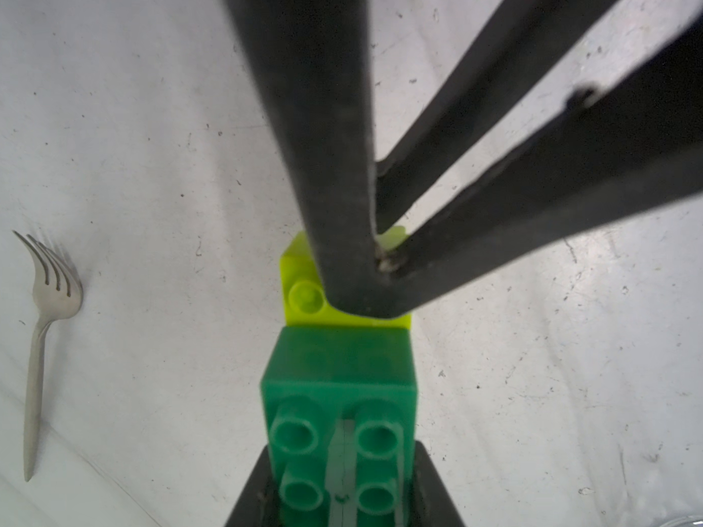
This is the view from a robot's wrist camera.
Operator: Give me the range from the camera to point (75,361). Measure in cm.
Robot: 18.9 cm
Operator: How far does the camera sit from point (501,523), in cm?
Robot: 20.6 cm
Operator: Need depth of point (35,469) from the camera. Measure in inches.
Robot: 9.0 in
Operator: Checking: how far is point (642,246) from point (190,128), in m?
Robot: 0.186 m
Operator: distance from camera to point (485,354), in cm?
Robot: 16.3 cm
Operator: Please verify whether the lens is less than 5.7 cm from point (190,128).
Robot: no
